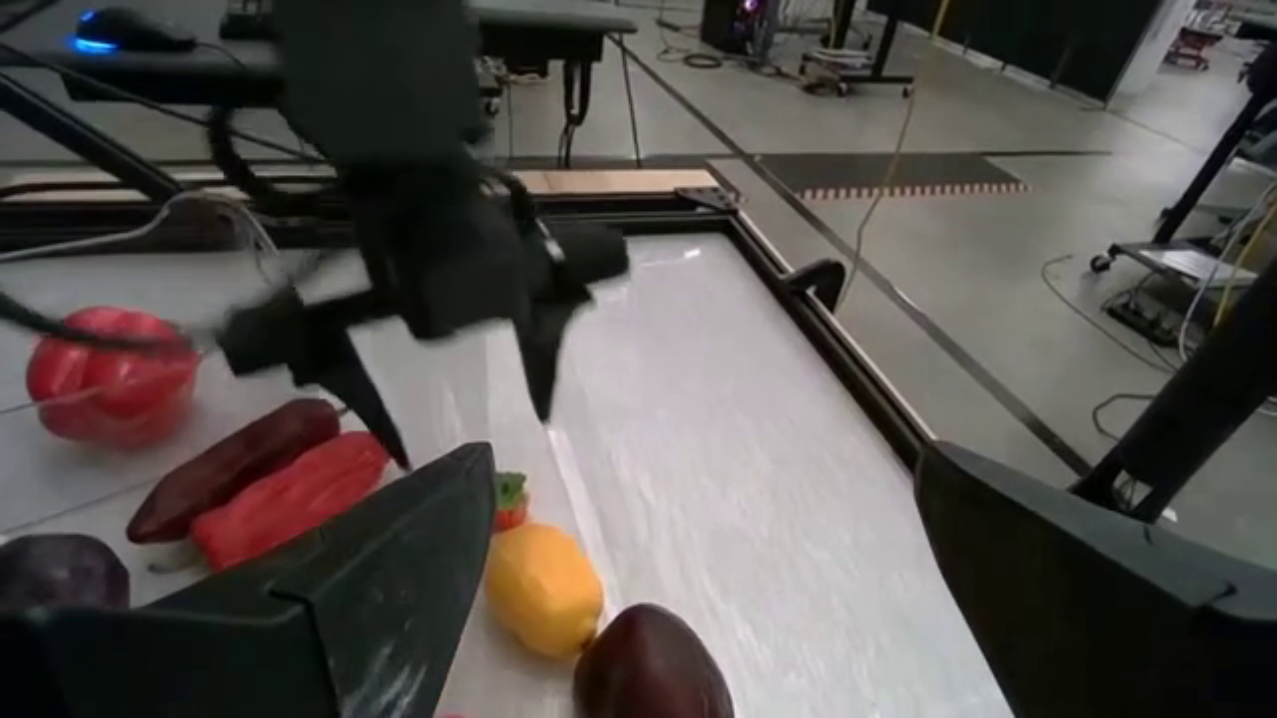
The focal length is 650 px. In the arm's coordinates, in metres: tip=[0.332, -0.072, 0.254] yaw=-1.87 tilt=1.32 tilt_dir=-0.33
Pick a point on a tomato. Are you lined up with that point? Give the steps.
Tomato: at (122, 417)
Going straight down, the gripper lands: below the picture
Gap right in the picture ≈ -0.304 m
Gap up in the picture ≈ 0.217 m
Picture right, in the arm's axes = (cos(yaw), sin(yaw)) = (cos(-1.87), sin(-1.87)) = (-0.295, -0.956)
Picture up, in the arm's axes = (-sin(yaw), cos(yaw)) = (0.956, -0.295)
Move = gap right · picture right + gap up · picture up = -0.304 · (-0.295, -0.956) + 0.217 · (0.956, -0.295) = (0.297, 0.227) m
Goal = tip + move = (0.332, -0.072) + (0.297, 0.227) = (0.629, 0.155) m
Distance to move = √(0.297² + 0.227²) = 0.374 m
Lined up (within 0.02 m)? 0.374 ≥ 0.02, so no
